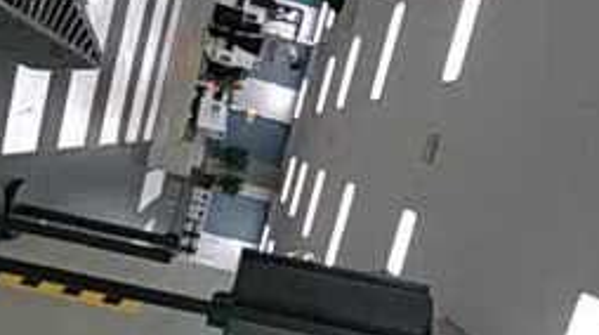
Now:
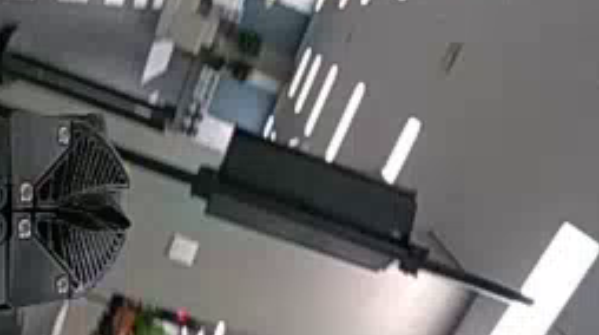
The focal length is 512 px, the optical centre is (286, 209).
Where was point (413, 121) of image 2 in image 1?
[408, 213]
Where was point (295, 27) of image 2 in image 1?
[278, 136]
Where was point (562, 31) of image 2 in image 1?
[532, 112]
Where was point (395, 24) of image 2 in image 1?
[372, 125]
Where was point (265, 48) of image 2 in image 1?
[251, 161]
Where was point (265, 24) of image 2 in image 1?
[248, 138]
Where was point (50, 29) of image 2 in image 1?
[52, 177]
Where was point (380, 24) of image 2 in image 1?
[359, 127]
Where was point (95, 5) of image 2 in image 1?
[91, 147]
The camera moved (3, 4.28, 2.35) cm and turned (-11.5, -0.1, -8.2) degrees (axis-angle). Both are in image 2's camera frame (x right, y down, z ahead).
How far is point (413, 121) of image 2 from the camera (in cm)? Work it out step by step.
Same point in image 1: (408, 213)
Lens distortion: small
Without the rotation = (408, 213) rotated by (11.5, 0.1, 8.2) degrees = (416, 127)
Parallax in y = 127 - 121 = 6 px, too small to triangulate
Depth ≈ 432.7 cm
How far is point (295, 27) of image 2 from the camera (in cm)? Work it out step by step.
Same point in image 1: (278, 136)
Lens distortion: small
Without the rotation = (278, 136) rotated by (11.5, 0.1, 8.2) degrees = (297, 27)
Parallax in x = 297 - 295 = 2 px, too small to triangulate
Depth ≈ 1092.7 cm
